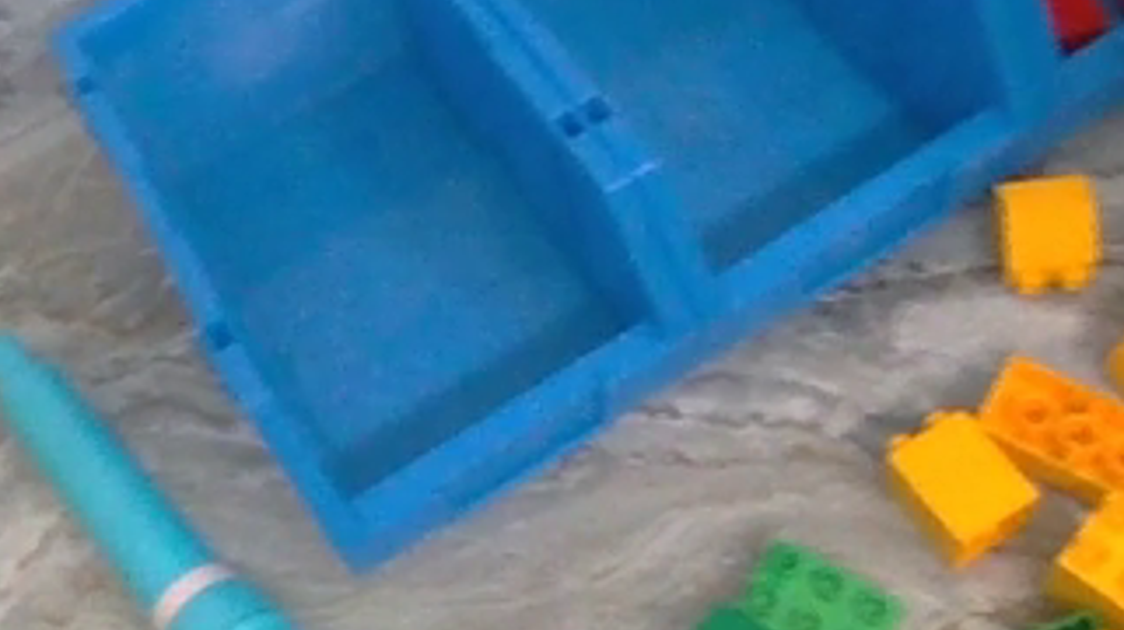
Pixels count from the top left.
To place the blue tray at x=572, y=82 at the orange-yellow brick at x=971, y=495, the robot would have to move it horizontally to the right in the image.
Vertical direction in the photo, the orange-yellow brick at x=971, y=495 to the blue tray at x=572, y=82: up.
